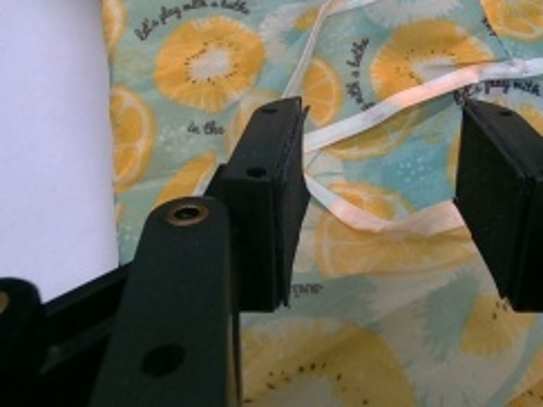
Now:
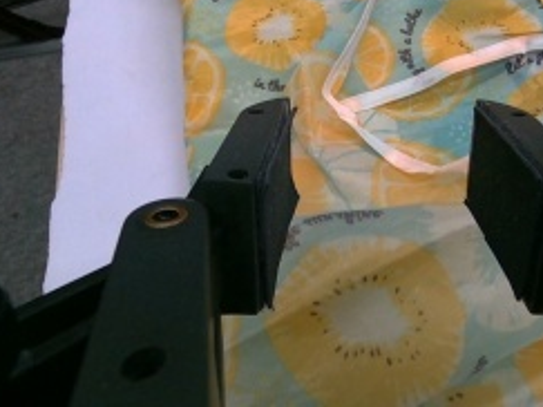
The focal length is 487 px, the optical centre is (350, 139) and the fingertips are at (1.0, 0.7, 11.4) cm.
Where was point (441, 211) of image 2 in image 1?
[385, 283]
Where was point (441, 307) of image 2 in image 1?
[388, 392]
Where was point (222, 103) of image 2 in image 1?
[153, 153]
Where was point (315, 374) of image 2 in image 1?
out of view
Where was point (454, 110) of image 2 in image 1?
[402, 146]
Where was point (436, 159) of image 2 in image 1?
[385, 205]
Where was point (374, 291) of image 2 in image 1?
[312, 381]
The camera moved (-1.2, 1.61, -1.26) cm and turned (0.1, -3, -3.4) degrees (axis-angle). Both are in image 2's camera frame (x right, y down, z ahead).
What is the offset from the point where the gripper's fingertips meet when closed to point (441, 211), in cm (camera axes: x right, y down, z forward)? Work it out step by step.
Same point in image 1: (385, 283)
Lens distortion: small
Without the rotation = (385, 283) rotated by (-0.1, 3, 3.4) degrees = (402, 287)
Disparity in y = 287 − 211 = 76 px
Pixels from centre = 287 − 139 = 148 px
Depth = (focal length × move down − pixels from centre × move ahead) / disparity = (487 × 1.61 − 148 × (-1.26)) / 76 = (784.07 − (-186.48)) / 76 = 970.55 / 76 = 12.8 cm
Right of the camera = (x − centre x) × depth / focal length = (441 − 350) × 12.8 / 487 = 2.4 cm
Down from the camera = (y − centre y) × depth / focal length = (211 − 139) × 12.8 / 487 = 1.9 cm
Offset = (right, down, depth) − fingertips = (2.4, 1.9, 12.8) − (1.0, 0.7, 11.4) = (1.4, 1.2, 1.4) cm
Between the fingers? maybe
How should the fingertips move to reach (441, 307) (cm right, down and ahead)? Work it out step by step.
Same point in image 1: (388, 392)
Lens distortion: small
Without the rotation = (388, 392) rotated by (-0.1, 3, 3.4) degrees = (399, 397)
Disparity in y = 397 − 307 = 90 px
Pixels from centre = 397 − 139 = 258 px
Depth = (focal length × move down − pixels from centre × move ahead) / disparity = (487 × 1.61 − 258 × (-1.26)) / 90 = (784.07 − (-325.08)) / 90 = 1109.15 / 90 = 12.3 cm
Right of the camera = (x − centre x) × depth / focal length = (441 − 350) × 12.3 / 487 = 2.3 cm
Down from the camera = (y − centre y) × depth / focal length = (307 − 139) × 12.3 / 487 = 4.2 cm
Offset = (right, down, depth) − fingertips = (2.3, 4.2, 12.3) − (1.0, 0.7, 11.4) = (1.3, 3.5, 0.9) cm
Between the fingers? no
